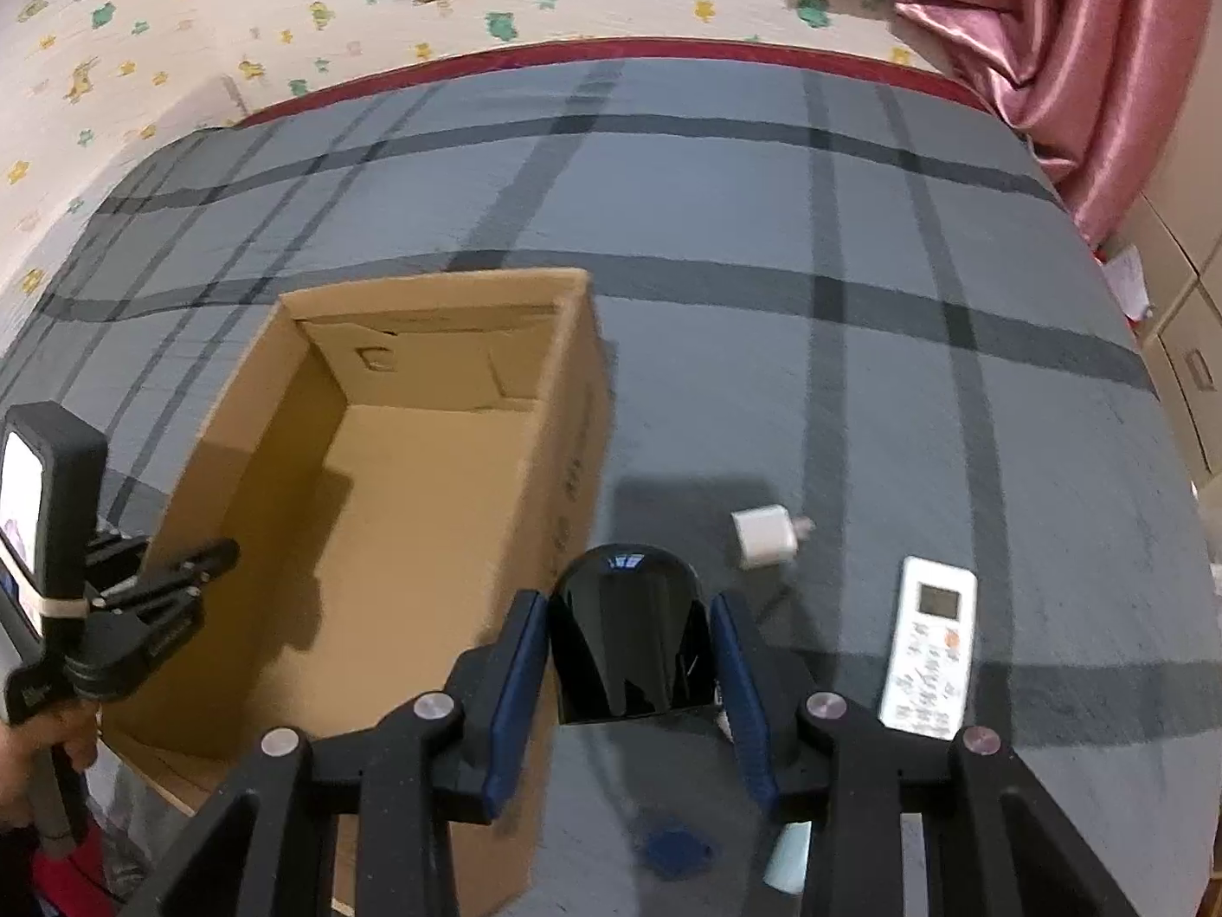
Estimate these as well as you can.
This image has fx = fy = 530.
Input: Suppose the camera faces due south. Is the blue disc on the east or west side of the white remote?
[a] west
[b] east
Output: b
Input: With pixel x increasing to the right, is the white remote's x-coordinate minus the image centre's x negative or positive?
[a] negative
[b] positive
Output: b
